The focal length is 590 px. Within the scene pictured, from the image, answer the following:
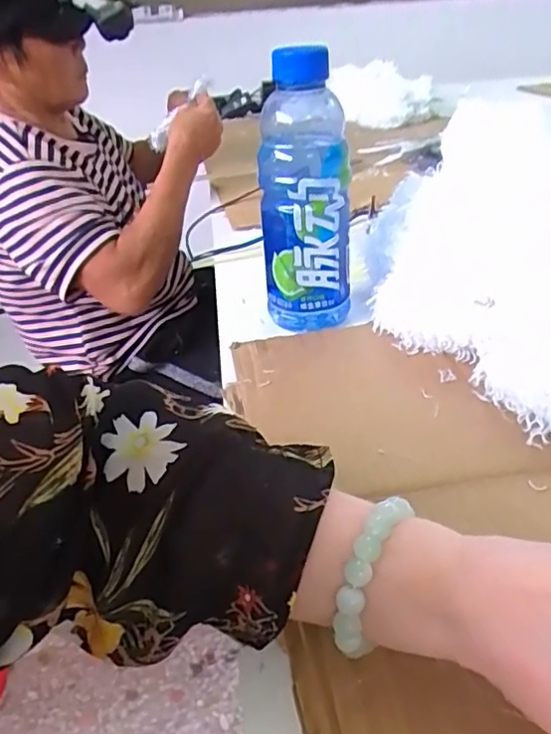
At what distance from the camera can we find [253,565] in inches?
8.78

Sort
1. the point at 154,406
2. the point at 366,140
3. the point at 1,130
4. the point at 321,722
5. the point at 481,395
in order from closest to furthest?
the point at 321,722, the point at 154,406, the point at 481,395, the point at 1,130, the point at 366,140

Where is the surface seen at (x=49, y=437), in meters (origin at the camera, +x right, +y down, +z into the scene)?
(-0.088, 0.027, 0.228)

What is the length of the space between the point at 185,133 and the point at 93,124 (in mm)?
296

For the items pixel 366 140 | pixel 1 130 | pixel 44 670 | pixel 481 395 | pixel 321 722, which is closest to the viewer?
pixel 321 722

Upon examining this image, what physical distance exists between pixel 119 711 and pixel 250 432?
39.00 inches

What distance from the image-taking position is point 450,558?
20.9 centimetres

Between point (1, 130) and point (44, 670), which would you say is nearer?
point (1, 130)

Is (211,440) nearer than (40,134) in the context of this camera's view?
Yes

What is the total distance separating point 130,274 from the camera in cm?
80.9

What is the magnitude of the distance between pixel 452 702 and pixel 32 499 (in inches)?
7.08

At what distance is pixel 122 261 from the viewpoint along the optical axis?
0.811 meters

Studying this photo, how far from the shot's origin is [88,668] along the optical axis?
43.73 inches

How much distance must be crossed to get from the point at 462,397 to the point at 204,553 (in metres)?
0.236

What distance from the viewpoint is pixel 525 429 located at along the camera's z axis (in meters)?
0.363

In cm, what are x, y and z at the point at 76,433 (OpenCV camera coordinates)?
(-8.1, 2.7, 23.9)

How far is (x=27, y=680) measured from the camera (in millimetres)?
1084

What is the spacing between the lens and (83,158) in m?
0.923

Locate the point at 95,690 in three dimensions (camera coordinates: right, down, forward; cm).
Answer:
(-32.6, 58.8, 106.8)

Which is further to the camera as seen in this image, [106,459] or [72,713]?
[72,713]

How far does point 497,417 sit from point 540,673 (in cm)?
21.7

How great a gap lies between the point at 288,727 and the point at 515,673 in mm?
96

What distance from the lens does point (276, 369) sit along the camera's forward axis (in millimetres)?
447
